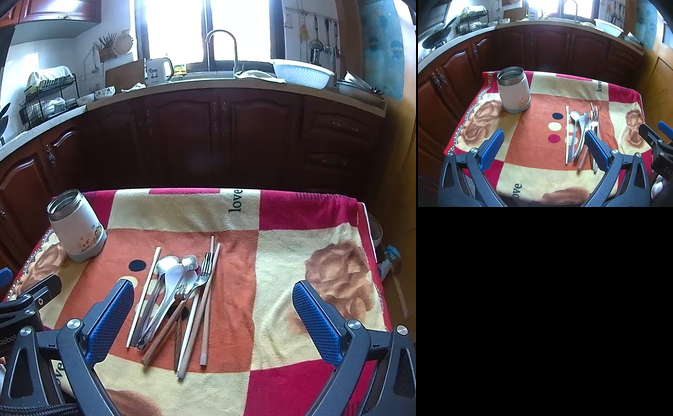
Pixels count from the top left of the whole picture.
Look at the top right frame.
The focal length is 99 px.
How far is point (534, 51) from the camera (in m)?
0.940
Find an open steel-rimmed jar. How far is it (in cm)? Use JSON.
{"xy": [513, 91], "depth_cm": 26.1}
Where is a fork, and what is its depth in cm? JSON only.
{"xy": [594, 121], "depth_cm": 30.8}
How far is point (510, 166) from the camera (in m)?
0.207
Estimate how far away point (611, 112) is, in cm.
33.7
